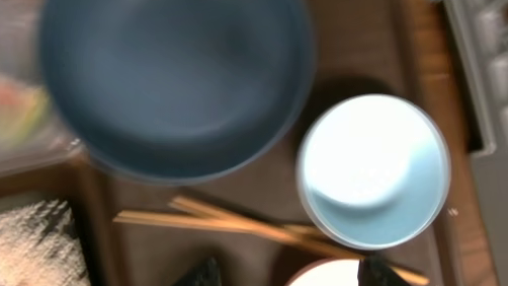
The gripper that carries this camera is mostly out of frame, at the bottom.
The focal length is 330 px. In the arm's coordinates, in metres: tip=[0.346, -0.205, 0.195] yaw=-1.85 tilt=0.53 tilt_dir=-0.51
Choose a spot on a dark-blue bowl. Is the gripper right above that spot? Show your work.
Dark-blue bowl: pixel (177, 52)
Going straight down, the gripper lands at: (254, 208)
Offset right in the picture ≈ -0.071 m
Offset up in the picture ≈ 0.139 m
Picture right, in the arm's axes = (cos(yaw), sin(yaw)) = (cos(-1.85), sin(-1.85)) = (-0.276, -0.961)
Picture up, in the arm's axes = (-sin(yaw), cos(yaw)) = (0.961, -0.276)
Move = offset right × picture right + offset up × picture up = -0.071 × (-0.276, -0.961) + 0.139 × (0.961, -0.276) = (0.153, 0.030) m
Goal = tip + move = (0.346, -0.205) + (0.153, 0.030) = (0.499, -0.175) m
Length of the move = √(0.153² + 0.030²) = 0.156 m
Lined up (within 0.02 m)? 0.156 ≥ 0.02, so no
